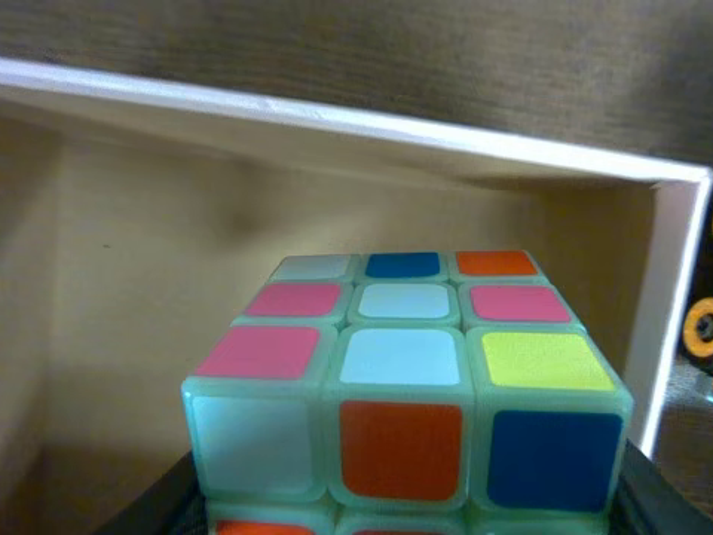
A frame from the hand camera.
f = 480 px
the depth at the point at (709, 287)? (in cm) Approx. 18.8 centimeters.
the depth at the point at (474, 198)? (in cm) Approx. 18.8 centimeters.
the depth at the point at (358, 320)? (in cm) Approx. 8.2 centimeters.
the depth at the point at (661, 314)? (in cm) Approx. 9.3 centimeters.
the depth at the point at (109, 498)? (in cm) Approx. 20.6 centimeters.
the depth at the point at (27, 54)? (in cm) Approx. 18.9 centimeters.
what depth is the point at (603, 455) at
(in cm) Approx. 6.3 centimeters.
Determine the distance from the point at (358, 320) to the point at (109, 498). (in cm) Approx. 18.5 centimeters.
